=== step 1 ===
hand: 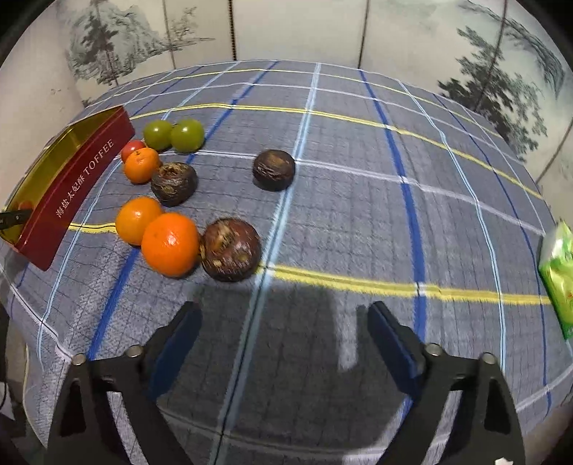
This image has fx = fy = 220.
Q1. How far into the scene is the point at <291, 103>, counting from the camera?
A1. ~27.4 cm

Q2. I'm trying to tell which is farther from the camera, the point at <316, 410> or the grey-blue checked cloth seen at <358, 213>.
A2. the grey-blue checked cloth seen at <358, 213>

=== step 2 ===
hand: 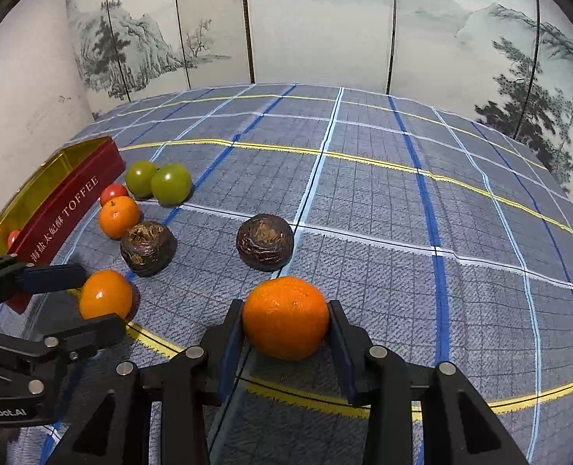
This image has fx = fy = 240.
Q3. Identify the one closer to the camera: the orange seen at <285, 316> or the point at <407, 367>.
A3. the point at <407, 367>

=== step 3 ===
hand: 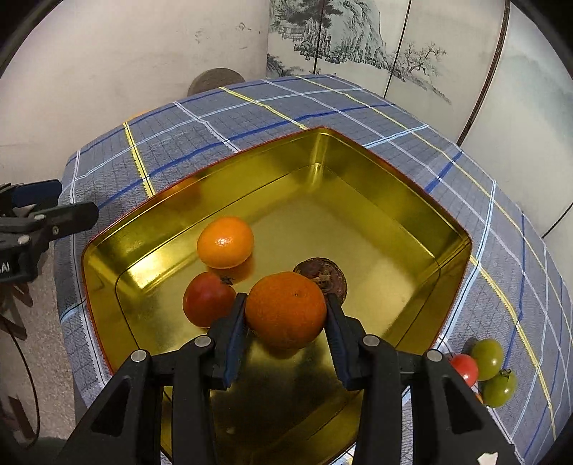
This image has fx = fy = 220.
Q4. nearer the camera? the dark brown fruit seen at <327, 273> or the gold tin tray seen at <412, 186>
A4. the dark brown fruit

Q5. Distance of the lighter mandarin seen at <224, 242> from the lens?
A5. ~13.4 cm

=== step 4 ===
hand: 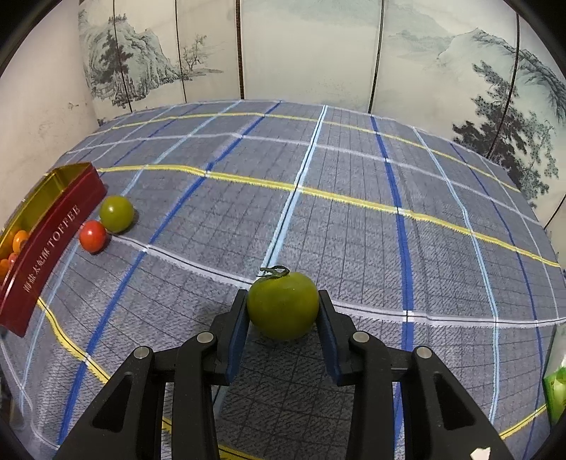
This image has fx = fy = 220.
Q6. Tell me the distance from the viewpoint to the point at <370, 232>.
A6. ~17.3 cm

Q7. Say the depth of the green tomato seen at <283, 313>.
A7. ~9.5 cm

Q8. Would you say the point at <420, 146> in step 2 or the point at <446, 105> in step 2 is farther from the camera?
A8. the point at <446, 105> in step 2

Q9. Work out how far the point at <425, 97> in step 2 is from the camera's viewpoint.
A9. ~62.2 cm

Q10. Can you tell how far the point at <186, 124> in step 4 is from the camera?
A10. ~35.1 cm

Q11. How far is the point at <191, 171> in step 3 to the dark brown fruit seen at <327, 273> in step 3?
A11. ~18.0 cm

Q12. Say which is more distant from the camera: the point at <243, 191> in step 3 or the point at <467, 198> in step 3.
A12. the point at <467, 198> in step 3

